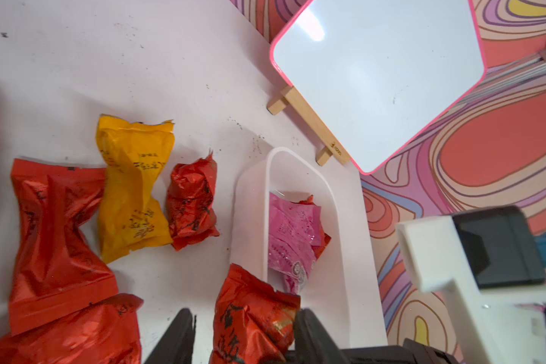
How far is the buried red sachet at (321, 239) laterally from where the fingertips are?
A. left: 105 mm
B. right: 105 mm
B
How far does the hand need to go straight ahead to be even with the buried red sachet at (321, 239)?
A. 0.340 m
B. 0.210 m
B
